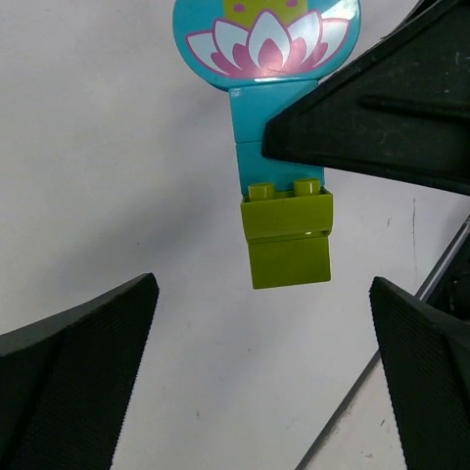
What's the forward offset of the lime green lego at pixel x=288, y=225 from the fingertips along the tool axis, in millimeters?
11mm
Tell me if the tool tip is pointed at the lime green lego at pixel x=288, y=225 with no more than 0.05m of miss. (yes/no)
Yes
